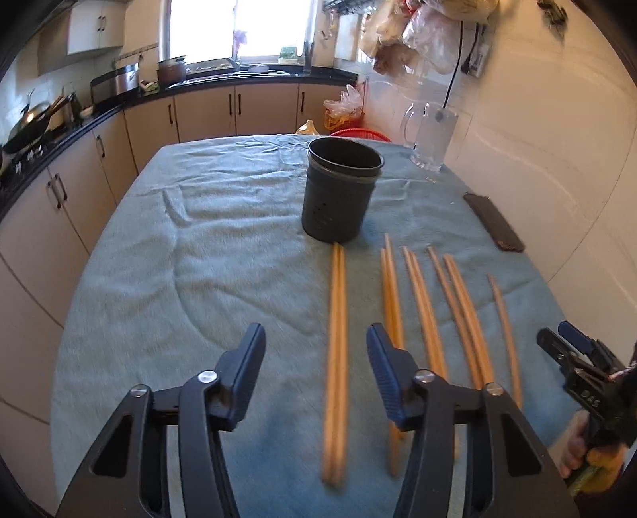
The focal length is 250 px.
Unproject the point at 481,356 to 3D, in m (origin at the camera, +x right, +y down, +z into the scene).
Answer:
(0.168, 0.092, 0.197)

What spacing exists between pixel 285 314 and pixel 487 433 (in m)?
0.188

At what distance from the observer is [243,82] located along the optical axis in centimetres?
103.7

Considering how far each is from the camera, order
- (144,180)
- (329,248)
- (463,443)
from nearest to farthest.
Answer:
(463,443) → (329,248) → (144,180)

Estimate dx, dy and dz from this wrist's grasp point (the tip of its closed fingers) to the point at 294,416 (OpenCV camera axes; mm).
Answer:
(-17, 78, 27)

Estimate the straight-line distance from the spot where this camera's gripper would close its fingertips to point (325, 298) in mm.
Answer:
104

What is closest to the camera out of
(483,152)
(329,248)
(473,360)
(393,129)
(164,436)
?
(164,436)

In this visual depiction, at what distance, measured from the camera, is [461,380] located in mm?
184

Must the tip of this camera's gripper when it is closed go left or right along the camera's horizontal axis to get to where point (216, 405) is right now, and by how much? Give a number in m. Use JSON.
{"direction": "left", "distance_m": 0.033}

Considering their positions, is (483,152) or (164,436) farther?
(483,152)

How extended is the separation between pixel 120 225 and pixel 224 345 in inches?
9.85

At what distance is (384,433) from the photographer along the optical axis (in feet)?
0.498

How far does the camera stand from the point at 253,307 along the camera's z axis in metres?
0.217

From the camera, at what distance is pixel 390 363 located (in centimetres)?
8.6

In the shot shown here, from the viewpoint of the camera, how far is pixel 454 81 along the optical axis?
512mm

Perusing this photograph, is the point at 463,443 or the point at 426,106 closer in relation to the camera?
the point at 463,443

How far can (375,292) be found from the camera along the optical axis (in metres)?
0.246

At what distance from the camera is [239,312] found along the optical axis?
0.695ft

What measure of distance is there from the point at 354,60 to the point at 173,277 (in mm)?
1599

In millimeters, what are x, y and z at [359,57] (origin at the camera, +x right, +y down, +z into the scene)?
(252, -1230, 1045)

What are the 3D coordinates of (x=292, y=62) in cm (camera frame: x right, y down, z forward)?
(-18.5, -155.0, 139.2)

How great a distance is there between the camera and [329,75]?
1.224 meters

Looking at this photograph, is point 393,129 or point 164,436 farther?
point 393,129

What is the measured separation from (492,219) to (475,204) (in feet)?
0.158

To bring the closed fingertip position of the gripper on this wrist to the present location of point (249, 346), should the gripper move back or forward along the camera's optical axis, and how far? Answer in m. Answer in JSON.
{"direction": "back", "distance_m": 0.035}

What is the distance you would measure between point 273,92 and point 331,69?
0.672m

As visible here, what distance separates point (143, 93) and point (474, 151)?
188.5 centimetres
